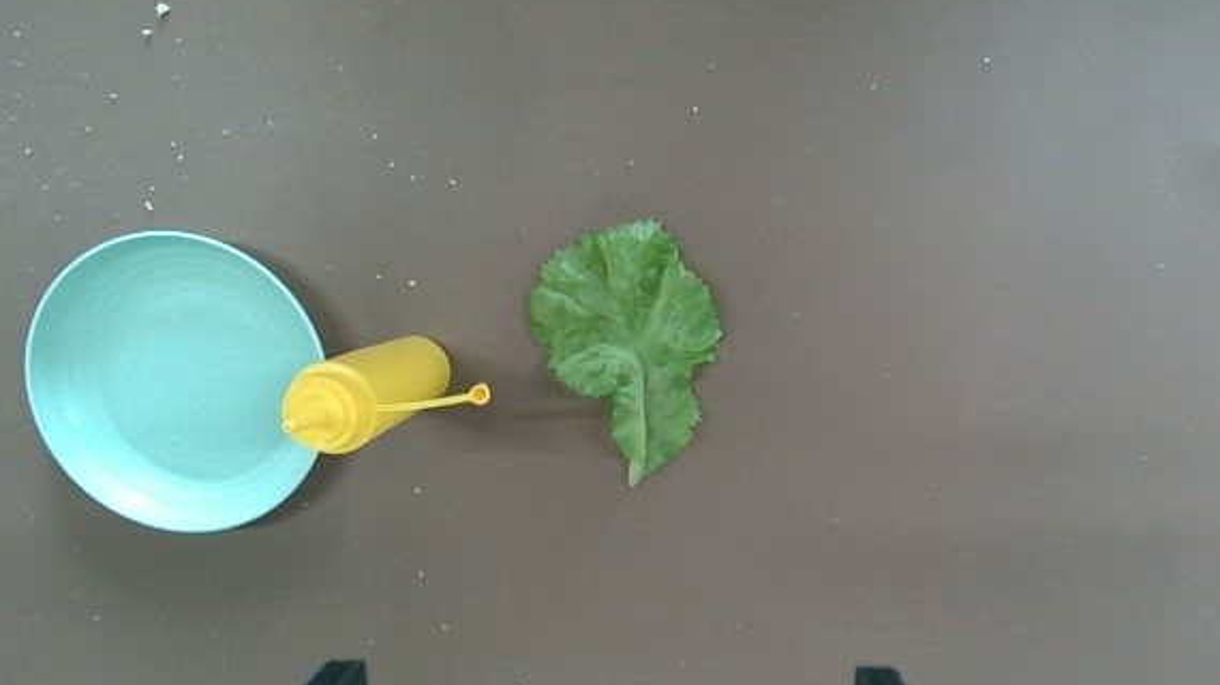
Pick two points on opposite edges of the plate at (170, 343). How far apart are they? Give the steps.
True size: about 19.6 cm
Edges: (162, 528), (182, 233)
Size in pixels = sqrt((182 - 162)^2 + (528 - 233)^2) = 296 px
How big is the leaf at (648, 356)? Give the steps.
True size: about 14.0 cm
Edges: (573, 247), (694, 424)
Size in pixels = sqrt((694 - 573)^2 + (424 - 247)^2) = 214 px
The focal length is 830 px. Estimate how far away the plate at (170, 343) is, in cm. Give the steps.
Distance = focal length * true size / size in pixels = 830 * 19.6 / 296 = 55.0 cm
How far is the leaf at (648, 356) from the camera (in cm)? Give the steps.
Distance = focal length * true size / size in pixels = 830 * 14.0 / 214 = 54.3 cm
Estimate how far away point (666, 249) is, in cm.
53.3
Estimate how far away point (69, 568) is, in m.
0.581
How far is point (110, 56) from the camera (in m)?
0.523
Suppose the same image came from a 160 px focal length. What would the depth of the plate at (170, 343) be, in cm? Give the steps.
Distance = focal length * true size / size in pixels = 160 * 19.6 / 296 = 10.6 cm
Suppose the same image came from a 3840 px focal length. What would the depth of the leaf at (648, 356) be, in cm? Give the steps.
Distance = focal length * true size / size in pixels = 3840 * 14.0 / 214 = 251.2 cm
